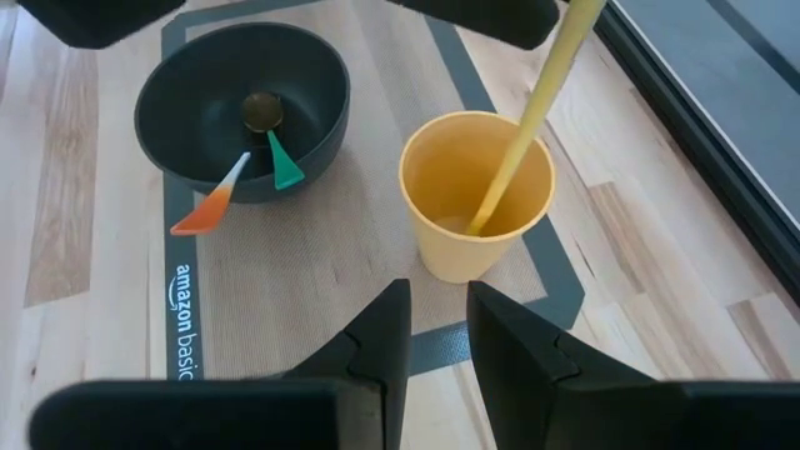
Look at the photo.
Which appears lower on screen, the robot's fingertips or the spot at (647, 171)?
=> the robot's fingertips
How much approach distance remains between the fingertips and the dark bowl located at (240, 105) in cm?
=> 25.3 centimeters
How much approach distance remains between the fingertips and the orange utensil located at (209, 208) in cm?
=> 11.0 centimeters
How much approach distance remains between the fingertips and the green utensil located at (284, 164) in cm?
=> 14.6 centimeters
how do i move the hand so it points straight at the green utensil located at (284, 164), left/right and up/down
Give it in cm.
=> left: 8.2 centimeters and up: 0.6 centimeters
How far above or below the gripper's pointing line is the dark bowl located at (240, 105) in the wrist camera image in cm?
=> up: 3.3 centimeters
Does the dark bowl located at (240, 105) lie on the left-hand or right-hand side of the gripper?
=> left
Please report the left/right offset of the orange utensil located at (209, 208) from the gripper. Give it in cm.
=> left: 11.4 centimeters
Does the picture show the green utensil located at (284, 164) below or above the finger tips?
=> above
